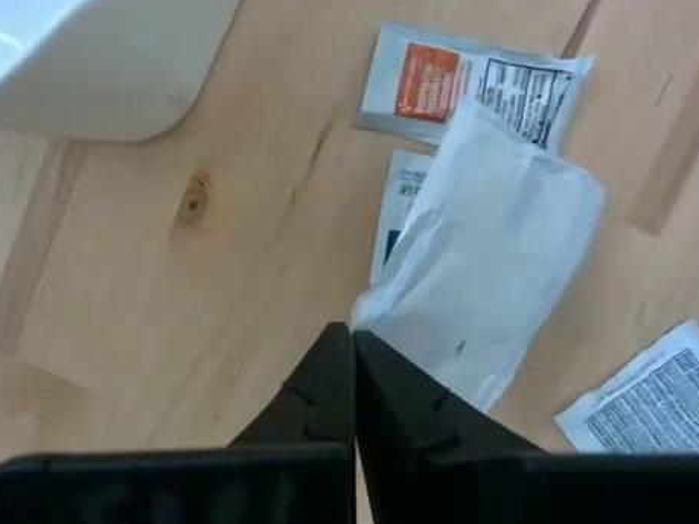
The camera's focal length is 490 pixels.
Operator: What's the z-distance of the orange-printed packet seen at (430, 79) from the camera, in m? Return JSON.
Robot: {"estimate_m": 0.144}
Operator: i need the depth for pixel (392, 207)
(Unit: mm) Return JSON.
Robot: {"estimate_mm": 149}
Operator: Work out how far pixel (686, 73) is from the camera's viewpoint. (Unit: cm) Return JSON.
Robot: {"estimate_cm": 14.6}
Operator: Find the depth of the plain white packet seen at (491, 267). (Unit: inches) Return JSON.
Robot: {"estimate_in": 4.9}
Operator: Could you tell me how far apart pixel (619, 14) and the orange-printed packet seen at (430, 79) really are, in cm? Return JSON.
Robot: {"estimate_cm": 5.5}
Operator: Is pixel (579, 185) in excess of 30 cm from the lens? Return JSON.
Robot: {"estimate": false}
